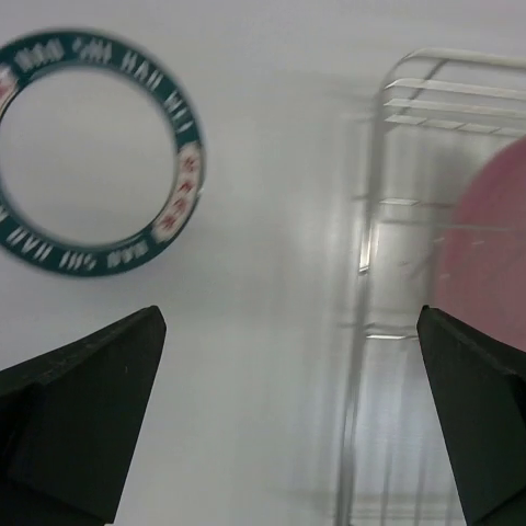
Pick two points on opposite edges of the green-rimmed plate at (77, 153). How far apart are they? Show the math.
Physical size ≈ 18.2 cm
Edges: (79, 31), (79, 275)
Size in the image = 275 - 31 = 244 px
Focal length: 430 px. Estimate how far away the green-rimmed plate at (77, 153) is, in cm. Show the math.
Distance = focal length × physical size / size in the image = 430 × 18.2 / 244 = 32.1 cm
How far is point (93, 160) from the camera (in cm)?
32.5
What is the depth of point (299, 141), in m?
0.342
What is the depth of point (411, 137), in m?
0.349
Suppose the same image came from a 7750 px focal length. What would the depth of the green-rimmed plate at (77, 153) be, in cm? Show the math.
Distance = focal length × physical size / size in the image = 7750 × 18.2 / 244 = 578.1 cm
